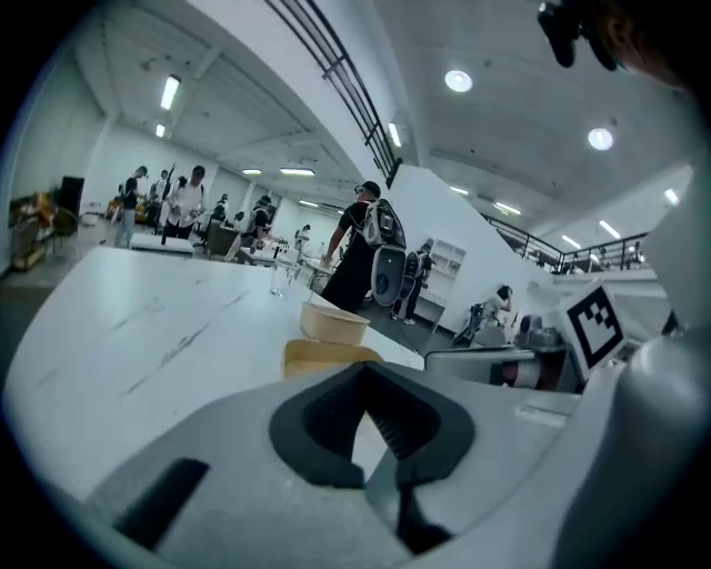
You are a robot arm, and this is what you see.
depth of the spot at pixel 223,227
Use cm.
300.8 centimeters
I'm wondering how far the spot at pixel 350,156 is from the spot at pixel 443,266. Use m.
3.058 meters
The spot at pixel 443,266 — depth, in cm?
371.0 centimeters
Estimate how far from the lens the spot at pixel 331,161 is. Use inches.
124.2 inches
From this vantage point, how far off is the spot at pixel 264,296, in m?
0.441 meters
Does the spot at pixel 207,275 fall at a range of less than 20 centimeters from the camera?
no
